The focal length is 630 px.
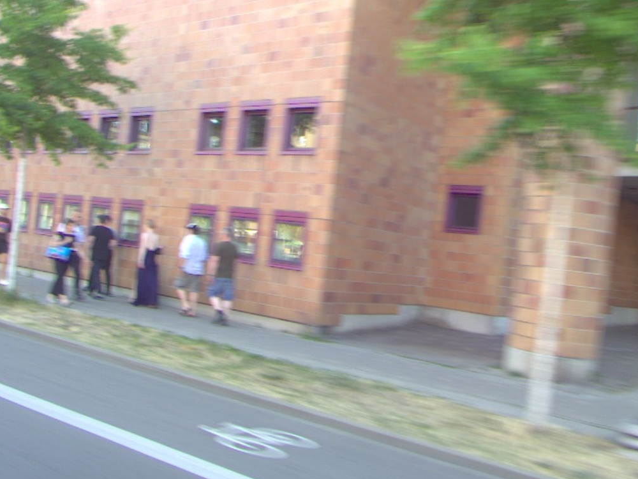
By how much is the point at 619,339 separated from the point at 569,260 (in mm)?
6190

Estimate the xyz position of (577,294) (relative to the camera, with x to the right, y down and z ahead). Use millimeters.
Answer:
(3666, 736, 8572)

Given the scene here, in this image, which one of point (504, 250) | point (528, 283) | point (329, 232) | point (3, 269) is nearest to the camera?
point (528, 283)

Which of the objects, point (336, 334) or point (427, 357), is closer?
point (427, 357)

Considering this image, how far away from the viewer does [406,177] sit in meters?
12.9

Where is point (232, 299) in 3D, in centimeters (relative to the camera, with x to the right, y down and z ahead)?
(-157, 107, 1177)

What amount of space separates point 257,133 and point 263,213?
3681mm

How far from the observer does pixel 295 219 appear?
37.9ft

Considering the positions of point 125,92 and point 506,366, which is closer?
point 506,366

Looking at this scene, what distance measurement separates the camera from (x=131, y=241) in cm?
1517

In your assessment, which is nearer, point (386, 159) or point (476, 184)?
point (386, 159)

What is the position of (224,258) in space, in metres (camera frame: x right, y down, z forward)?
(-1.66, 0.33, 11.56)

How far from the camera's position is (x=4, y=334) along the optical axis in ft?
32.4

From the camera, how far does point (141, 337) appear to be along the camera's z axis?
388 inches

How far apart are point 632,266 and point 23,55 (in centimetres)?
1471

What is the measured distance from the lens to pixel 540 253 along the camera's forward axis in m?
8.83

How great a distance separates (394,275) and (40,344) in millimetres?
6523

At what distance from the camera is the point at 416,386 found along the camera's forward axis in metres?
7.76

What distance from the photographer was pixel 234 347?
364 inches

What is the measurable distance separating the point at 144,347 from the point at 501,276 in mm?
7234

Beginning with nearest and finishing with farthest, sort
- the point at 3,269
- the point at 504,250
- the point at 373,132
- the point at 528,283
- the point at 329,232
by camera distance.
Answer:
the point at 528,283
the point at 329,232
the point at 373,132
the point at 504,250
the point at 3,269

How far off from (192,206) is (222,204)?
35.2 inches

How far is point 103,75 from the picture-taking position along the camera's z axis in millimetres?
12668
